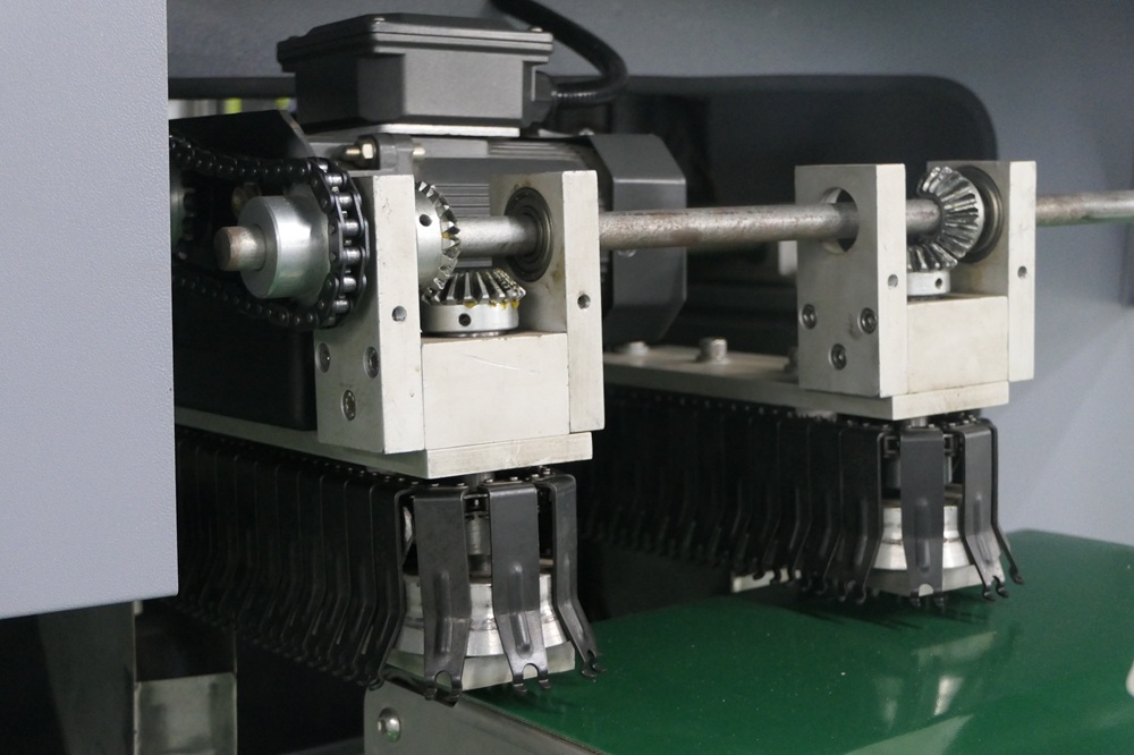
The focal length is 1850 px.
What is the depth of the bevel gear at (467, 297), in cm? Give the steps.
Opposite edges: (422, 301), (524, 296)
Physical span ≈ 4.9 cm
Span in the image = √((524 - 422)² + (301 - 296)²) = 102 px
Depth = focal length · physical span / span in the image = 1850 · 4.9 / 102 = 88.9 cm
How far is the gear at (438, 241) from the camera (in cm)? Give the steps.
Opposite edges: (429, 183), (433, 300)
Physical span ≈ 5.5 cm
Span in the image = √((433 - 429)² + (300 - 183)²) = 117 px
Depth = focal length · physical span / span in the image = 1850 · 5.5 / 117 = 87.0 cm
